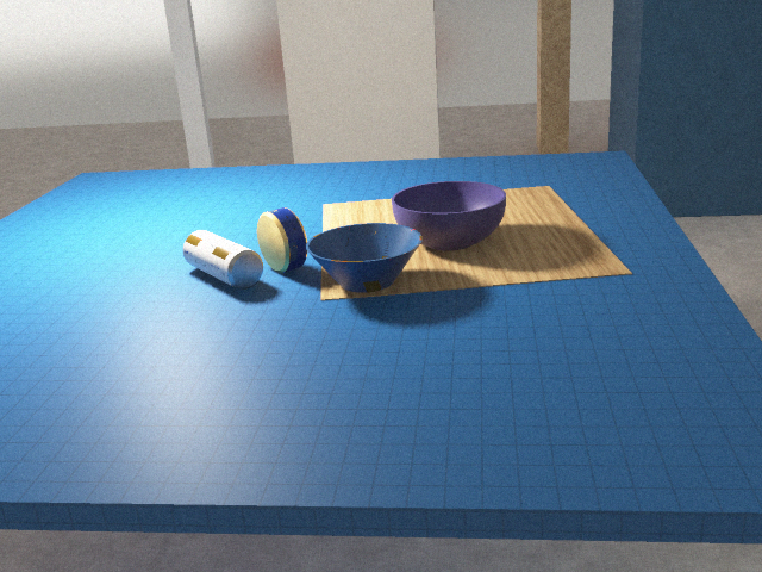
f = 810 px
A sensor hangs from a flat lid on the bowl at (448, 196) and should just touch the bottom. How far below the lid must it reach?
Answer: 2.6 in
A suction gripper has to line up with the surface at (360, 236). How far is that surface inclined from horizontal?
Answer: 55°
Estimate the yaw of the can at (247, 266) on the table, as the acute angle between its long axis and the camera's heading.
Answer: 38°
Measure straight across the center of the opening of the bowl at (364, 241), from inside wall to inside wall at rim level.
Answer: 5.6 in
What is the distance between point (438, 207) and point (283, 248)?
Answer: 10.8 in
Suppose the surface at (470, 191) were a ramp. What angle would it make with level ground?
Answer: 84°
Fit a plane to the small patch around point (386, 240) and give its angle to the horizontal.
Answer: 55°
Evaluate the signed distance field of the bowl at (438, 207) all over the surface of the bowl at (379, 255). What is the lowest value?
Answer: 0.9 in
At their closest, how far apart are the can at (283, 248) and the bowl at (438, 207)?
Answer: 5.2 in
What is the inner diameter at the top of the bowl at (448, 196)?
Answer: 6.1 in
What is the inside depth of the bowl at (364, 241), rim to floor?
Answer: 1.9 in
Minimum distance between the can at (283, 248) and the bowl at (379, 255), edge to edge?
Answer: 0.7 in
